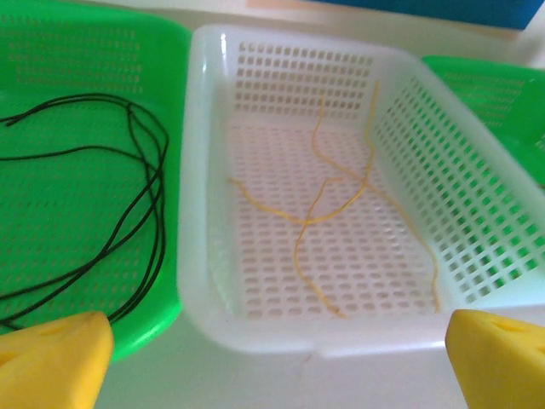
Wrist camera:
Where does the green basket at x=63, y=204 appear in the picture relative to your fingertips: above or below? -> The green basket at x=63, y=204 appears above the fingertips in the picture.
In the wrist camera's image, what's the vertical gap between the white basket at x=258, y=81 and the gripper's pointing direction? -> Roughly 0.031 m up.
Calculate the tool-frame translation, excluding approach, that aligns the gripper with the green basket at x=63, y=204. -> It's 0.188 m to the left and 0.056 m down in the gripper's frame.
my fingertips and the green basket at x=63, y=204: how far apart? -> 0.275 m from the fingertips.
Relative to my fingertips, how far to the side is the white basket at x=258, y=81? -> Probably 0.022 m to the left.
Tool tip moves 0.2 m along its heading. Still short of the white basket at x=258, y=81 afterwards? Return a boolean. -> true
